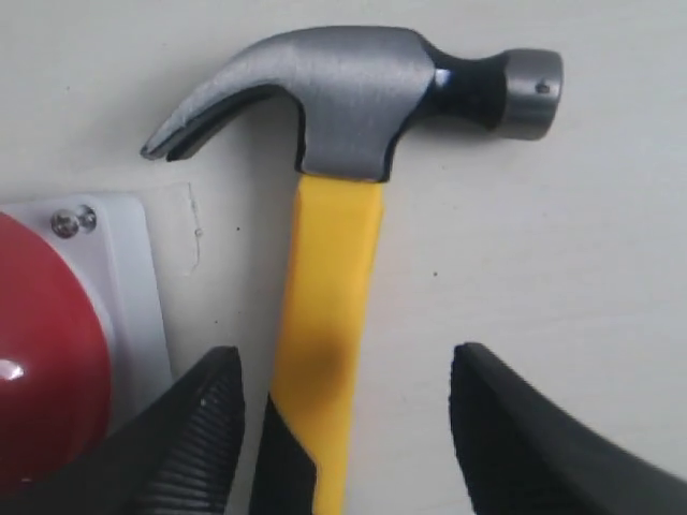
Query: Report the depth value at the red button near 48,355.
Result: 12.7 cm
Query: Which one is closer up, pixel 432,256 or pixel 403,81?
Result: Pixel 403,81
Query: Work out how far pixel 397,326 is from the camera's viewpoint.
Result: 16.3 cm
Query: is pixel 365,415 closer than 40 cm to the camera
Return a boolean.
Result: True
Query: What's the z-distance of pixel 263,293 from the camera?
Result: 16.6 cm
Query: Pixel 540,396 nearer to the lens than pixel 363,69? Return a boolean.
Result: True
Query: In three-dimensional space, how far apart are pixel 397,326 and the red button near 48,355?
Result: 9.4 cm
